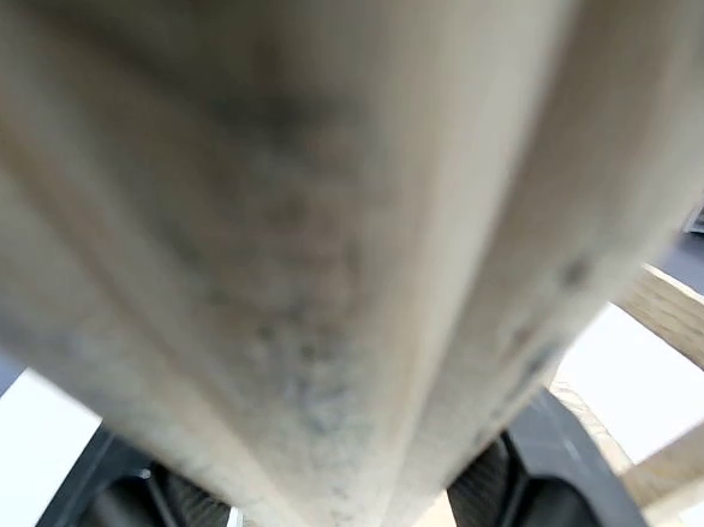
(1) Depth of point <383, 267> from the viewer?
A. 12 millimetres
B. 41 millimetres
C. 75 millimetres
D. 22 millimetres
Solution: B
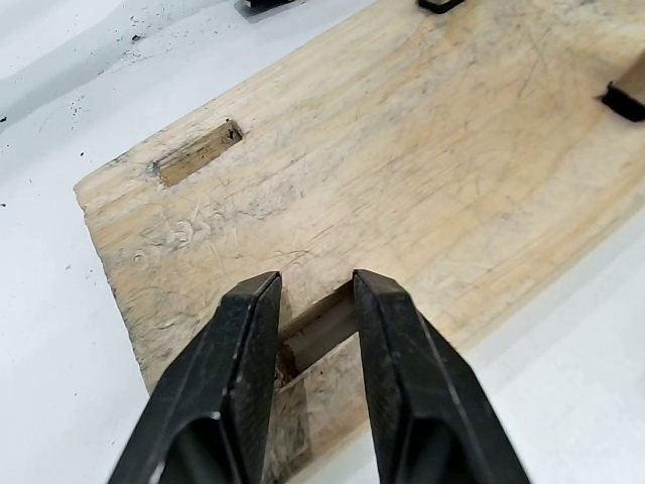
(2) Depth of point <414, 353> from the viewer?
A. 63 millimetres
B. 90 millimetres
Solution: A
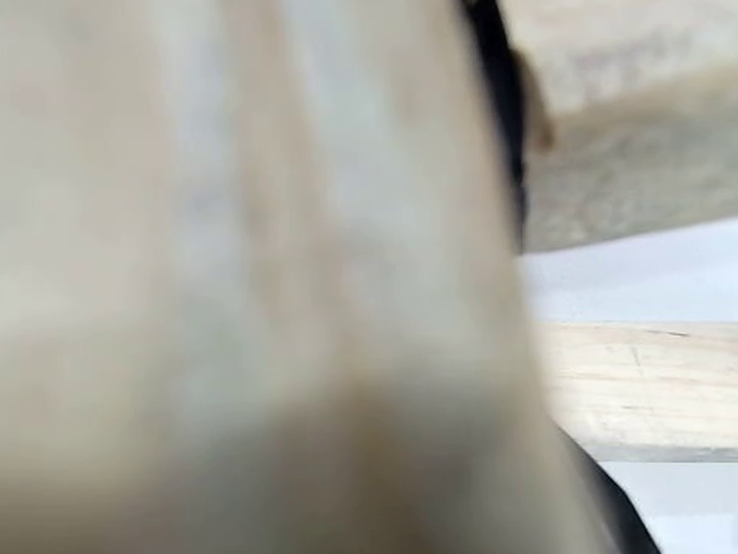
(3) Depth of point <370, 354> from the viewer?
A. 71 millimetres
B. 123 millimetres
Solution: A
